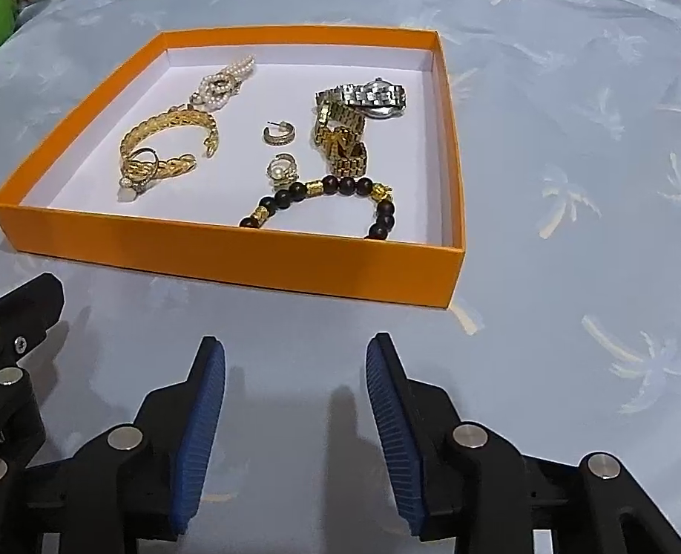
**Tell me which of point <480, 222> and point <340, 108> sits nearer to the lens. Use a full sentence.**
Looking at point <480, 222> and point <340, 108>, the camera sits closer to point <480, 222>.

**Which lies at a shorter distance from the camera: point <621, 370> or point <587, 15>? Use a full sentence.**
In this photo, of point <621, 370> and point <587, 15>, the one closer to the camera is point <621, 370>.

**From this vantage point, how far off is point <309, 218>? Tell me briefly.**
The z-distance from the camera to point <309, 218> is 204 mm.

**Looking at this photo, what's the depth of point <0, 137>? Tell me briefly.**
From the lens, point <0, 137> is about 267 mm away.

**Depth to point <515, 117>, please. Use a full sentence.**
From where the picture was taken, point <515, 117> is about 259 mm away.

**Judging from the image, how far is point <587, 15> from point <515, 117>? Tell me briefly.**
The 3D distance between point <587, 15> and point <515, 117> comes to 190 mm.

